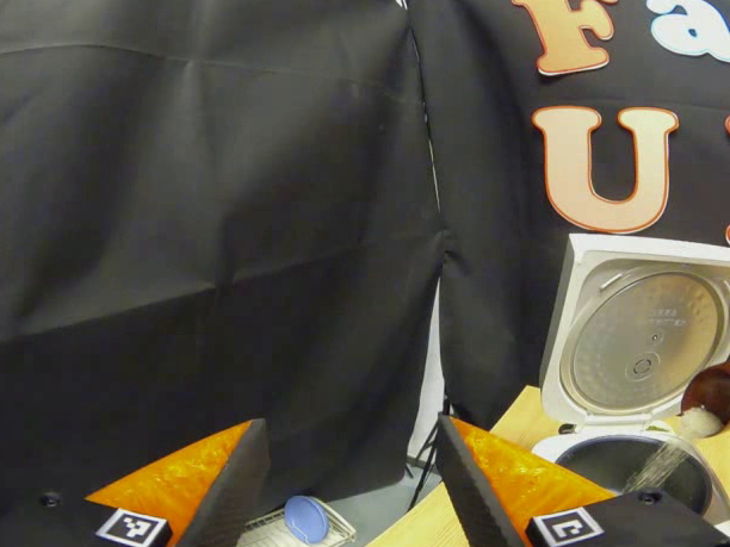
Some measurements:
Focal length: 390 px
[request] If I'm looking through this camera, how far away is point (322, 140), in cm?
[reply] 66.0 centimetres
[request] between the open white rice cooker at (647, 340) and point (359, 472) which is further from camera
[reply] point (359, 472)
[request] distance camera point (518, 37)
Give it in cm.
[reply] 73.1 centimetres
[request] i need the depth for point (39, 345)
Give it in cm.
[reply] 32.8 centimetres
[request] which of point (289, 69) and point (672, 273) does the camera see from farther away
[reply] point (289, 69)
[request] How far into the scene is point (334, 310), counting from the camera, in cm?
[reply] 77.6 centimetres
